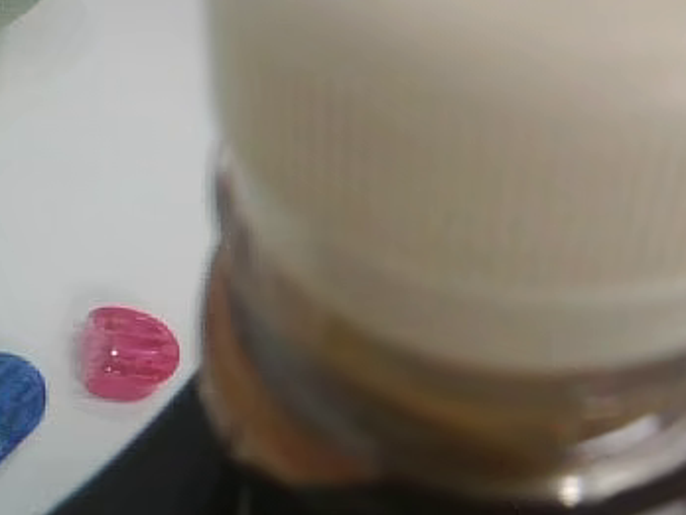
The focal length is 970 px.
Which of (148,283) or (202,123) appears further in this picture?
(202,123)

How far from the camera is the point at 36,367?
0.416 meters

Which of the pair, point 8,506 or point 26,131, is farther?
point 26,131

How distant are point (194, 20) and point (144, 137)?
11.5 centimetres

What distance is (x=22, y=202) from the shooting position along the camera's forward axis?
453mm

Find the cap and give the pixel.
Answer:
(539, 93)

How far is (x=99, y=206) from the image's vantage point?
0.479 m

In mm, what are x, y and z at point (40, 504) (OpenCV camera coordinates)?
(-112, 90, 389)

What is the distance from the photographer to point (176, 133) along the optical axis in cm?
53.8

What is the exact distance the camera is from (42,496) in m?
0.391

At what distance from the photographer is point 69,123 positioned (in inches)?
19.51

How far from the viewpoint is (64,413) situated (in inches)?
16.25

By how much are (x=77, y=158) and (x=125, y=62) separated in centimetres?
8.3

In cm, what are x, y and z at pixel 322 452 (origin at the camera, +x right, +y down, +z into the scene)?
(-0.1, 1.4, 7.3)

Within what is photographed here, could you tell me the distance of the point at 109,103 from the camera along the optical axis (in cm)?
51.9

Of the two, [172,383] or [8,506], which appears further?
[172,383]

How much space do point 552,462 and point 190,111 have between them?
505 mm

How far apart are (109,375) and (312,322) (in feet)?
1.199
